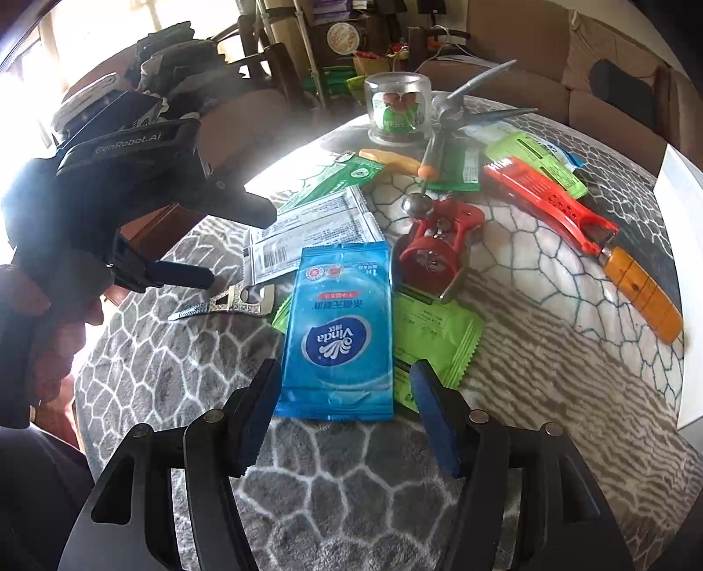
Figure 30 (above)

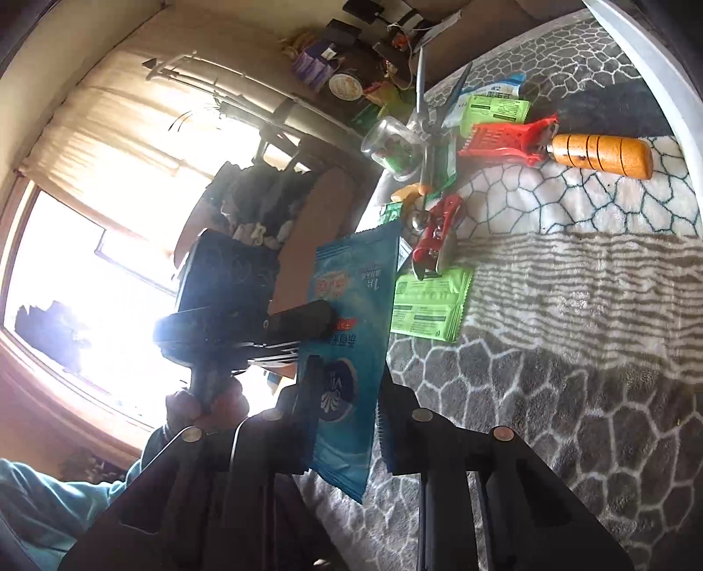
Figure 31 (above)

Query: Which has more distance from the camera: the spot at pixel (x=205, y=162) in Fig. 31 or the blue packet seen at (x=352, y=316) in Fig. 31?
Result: The spot at pixel (x=205, y=162) in Fig. 31
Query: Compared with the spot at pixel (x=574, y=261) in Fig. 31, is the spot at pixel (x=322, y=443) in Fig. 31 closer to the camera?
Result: Yes
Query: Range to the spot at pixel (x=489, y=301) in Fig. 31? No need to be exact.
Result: ~194 mm
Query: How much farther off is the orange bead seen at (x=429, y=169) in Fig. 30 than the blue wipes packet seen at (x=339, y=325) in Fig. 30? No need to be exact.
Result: ~57 mm
